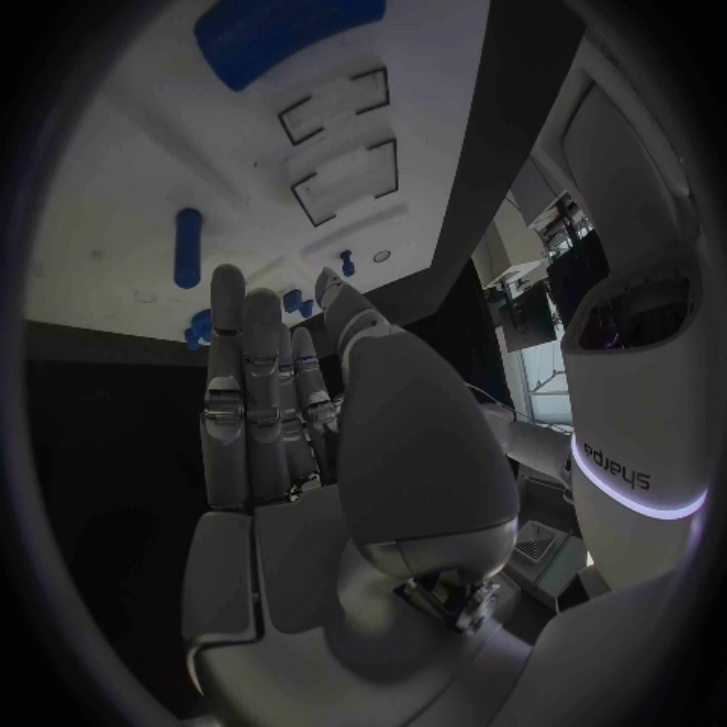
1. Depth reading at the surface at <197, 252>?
approximately 8.8 cm
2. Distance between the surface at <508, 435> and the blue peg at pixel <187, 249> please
approximately 67.7 cm
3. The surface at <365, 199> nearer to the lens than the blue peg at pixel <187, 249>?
no
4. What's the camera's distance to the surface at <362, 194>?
approximately 12.5 cm
